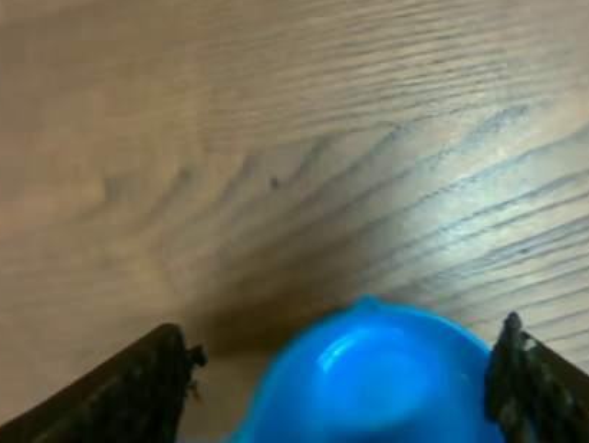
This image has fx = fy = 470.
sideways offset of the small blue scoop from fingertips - 1.2 centimetres right.
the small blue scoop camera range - 17.9 centimetres.
